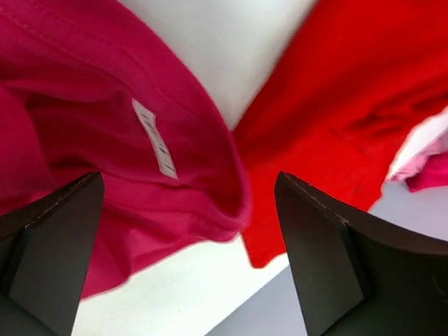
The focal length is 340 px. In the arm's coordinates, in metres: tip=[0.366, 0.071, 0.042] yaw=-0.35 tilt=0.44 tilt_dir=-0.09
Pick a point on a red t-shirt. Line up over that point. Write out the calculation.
Red t-shirt: at (373, 64)
Spot straight below the gripper: (162, 136)
Gap right in the picture ~ 0.110 m
Gap up in the picture ~ 0.022 m
Picture right, in the arm's axes = (cos(yaw), sin(yaw)) = (cos(-0.35), sin(-0.35)) = (0.939, -0.343)
Picture up, in the arm's axes = (-sin(yaw), cos(yaw)) = (0.343, 0.939)
Move = gap right * picture right + gap up * picture up = 0.110 * (0.939, -0.343) + 0.022 * (0.343, 0.939) = (0.111, -0.017) m
Target = tip + move = (0.366, 0.071) + (0.111, -0.017) = (0.477, 0.054) m
Length of the move = sqrt(0.111**2 + (-0.017)**2) = 0.112 m
Lined up to begin with (within 0.02 m)? 0.112 >= 0.02, so no
